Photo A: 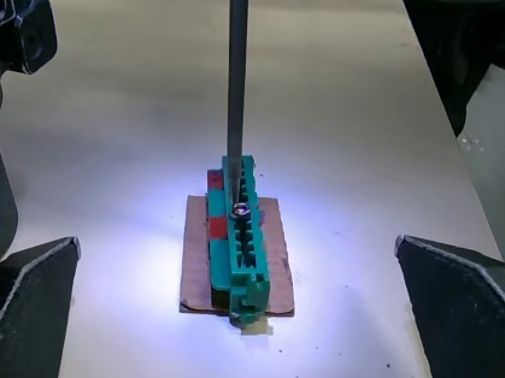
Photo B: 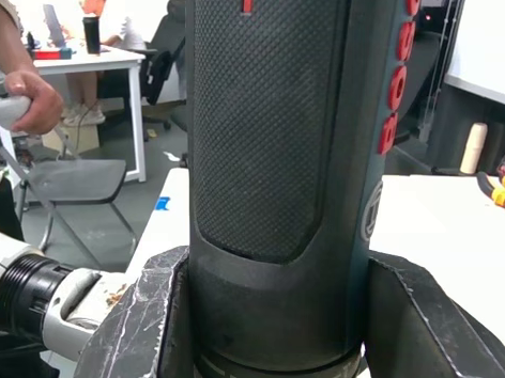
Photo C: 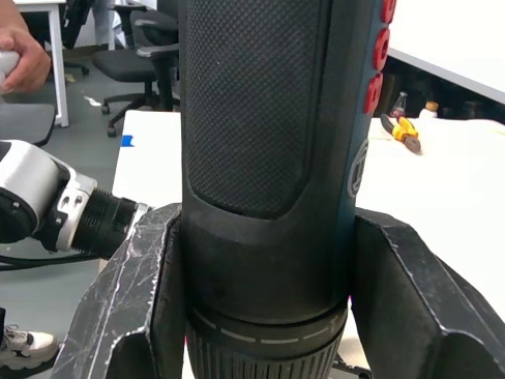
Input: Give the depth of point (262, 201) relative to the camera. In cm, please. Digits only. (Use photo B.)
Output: 6.8
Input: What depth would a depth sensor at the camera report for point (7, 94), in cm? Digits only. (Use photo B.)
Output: 57.5
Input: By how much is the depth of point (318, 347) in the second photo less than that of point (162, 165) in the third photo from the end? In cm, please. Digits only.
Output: 7.8
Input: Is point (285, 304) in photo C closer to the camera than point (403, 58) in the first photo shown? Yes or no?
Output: yes
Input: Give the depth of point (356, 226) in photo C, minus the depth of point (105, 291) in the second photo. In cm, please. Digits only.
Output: -18.8
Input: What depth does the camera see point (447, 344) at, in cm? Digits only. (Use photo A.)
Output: 8.3
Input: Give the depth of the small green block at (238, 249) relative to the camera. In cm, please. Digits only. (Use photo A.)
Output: 11.3
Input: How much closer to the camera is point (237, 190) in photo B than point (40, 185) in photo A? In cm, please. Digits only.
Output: 7.2
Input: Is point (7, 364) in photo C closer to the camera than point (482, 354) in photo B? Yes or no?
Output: no
